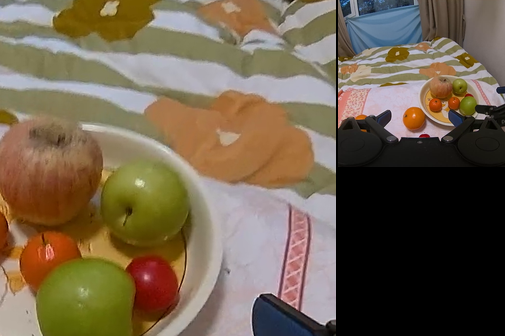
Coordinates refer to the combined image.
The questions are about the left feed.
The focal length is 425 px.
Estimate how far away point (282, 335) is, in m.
0.109
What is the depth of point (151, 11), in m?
0.850
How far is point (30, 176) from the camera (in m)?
0.245
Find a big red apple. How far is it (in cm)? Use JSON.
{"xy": [49, 172], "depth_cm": 24.5}
